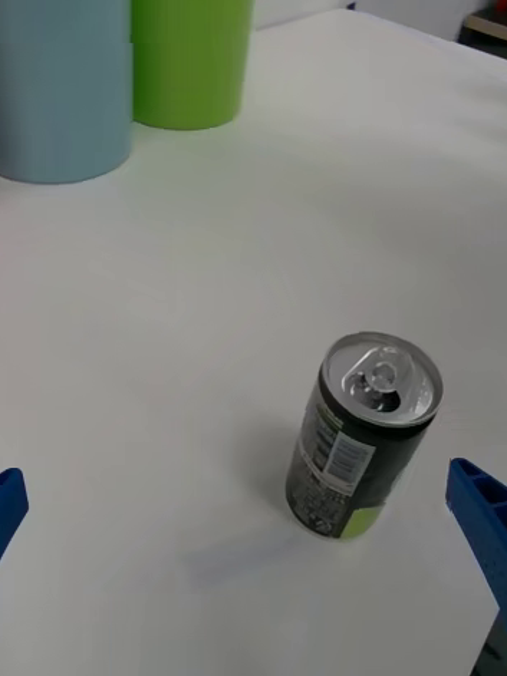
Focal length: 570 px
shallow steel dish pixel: Can't see any shallow steel dish.
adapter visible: NO.
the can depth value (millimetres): 236
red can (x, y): Red can not found.
